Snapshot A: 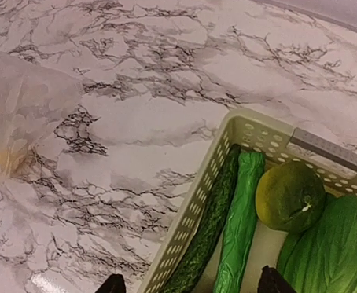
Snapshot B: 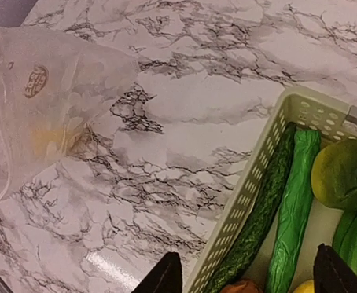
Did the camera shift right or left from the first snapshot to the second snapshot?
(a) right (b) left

(b) left

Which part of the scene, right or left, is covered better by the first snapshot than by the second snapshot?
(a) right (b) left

(a) right

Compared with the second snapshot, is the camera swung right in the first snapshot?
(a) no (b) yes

(b) yes

